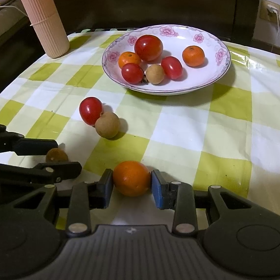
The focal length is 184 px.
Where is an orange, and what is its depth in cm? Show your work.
Location: (131, 178)
Endpoints: (131, 160), (131, 196)
Size in the image = 196 − 160 = 36 px
Real size ≈ 2.8 cm
Depth = focal length × real size / size in the image = 184 × 2.8 / 36 = 14.3 cm
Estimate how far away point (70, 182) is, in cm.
18.4
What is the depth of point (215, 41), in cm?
23.8
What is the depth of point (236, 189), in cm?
14.5
